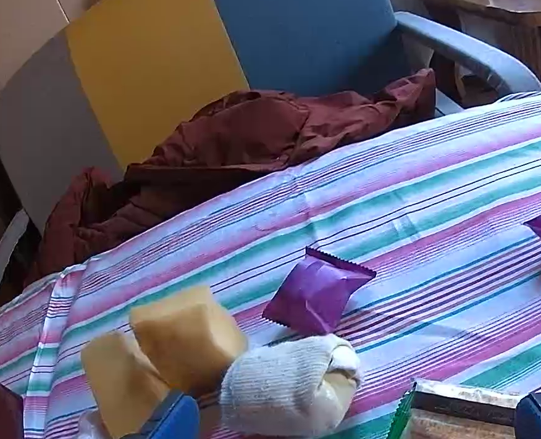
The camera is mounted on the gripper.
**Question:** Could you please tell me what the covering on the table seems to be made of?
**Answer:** Woven fabric

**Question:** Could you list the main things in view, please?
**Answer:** I can see two yellowish blocks, a shiny purple packet, a rolled whitish knitted item, a clear-and-black packet with a green edge, a striped cloth, a reddish-brown garment and a chair.

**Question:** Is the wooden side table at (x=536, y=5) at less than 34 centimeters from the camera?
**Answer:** no

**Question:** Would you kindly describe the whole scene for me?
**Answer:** A table or similar surface is covered with a striped cloth, and several small items rest on it near the gripper. Behind it is a chair with a grey, yellow and blue back, with a crumpled reddish-brown garment lying in front of it.

